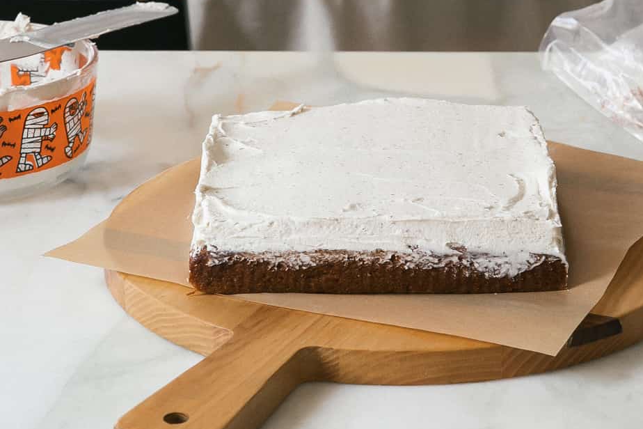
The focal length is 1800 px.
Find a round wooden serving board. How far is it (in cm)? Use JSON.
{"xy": [358, 352], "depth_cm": 92.3}
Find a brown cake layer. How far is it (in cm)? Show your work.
Pixel: (361, 274)
Opposite edges: (188, 271), (566, 278)
Apparent size = √((566 - 188)² + (278 - 271)²) = 378 px
True size ≈ 20.3 cm
Distance from the camera = focal length × true size / apparent size = 1800 × 20.3 / 378 = 96.7 cm
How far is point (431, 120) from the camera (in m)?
1.10
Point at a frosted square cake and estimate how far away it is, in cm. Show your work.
Pixel: (378, 199)
Opposite edges: (195, 203), (553, 199)
Apparent size = √((553 - 195)² + (203 - 199)²) = 358 px
True size ≈ 19.7 cm
Distance from the camera = focal length × true size / apparent size = 1800 × 19.7 / 358 = 99.1 cm
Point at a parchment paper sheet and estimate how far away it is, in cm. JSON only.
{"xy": [502, 320], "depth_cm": 94.9}
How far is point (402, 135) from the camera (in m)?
1.07
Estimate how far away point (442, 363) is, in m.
0.93
